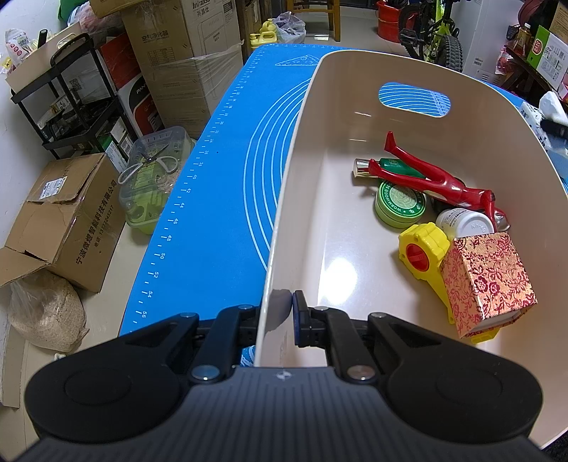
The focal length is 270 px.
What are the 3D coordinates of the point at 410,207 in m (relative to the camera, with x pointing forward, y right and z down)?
(0.223, 0.114, -0.022)

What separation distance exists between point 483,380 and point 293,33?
6.017 feet

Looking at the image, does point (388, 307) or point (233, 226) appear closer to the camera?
point (388, 307)

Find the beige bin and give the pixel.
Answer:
(301, 141)

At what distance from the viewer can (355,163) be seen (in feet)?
0.835

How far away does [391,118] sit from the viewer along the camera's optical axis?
9.88 inches

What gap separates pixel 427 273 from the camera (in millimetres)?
188

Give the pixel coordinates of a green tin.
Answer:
[399,205]

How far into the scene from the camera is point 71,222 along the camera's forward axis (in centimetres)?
55.6

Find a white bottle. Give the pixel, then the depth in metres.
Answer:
(465,222), 0.168 metres

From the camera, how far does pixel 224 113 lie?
345mm

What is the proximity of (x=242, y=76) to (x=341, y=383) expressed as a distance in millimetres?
472

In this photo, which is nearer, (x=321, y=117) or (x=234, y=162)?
(x=321, y=117)

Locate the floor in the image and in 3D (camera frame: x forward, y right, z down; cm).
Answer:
[131,256], at (74.4, -49.2, 7.9)

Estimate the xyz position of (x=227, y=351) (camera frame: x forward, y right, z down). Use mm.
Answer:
(68, -16, 34)

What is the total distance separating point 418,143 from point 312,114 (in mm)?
159

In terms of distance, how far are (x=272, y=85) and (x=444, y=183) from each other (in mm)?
308

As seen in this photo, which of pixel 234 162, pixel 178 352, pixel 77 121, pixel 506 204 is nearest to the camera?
pixel 178 352

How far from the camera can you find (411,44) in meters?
0.765

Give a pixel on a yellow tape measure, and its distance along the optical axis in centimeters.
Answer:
[422, 248], 18.5 centimeters

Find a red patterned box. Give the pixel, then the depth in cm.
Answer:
(486,281), 12.7 cm

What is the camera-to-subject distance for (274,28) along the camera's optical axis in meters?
1.252

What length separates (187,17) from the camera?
55.6cm
